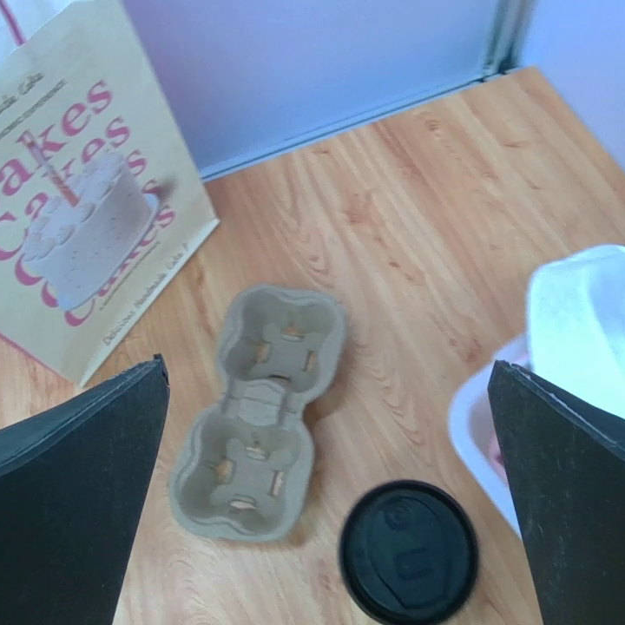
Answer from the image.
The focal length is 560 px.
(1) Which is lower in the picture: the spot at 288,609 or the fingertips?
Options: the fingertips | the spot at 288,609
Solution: the spot at 288,609
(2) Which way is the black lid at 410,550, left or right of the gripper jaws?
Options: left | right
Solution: right
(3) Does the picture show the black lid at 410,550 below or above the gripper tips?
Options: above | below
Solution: below
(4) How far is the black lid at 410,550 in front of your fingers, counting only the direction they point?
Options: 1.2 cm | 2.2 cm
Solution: 2.2 cm
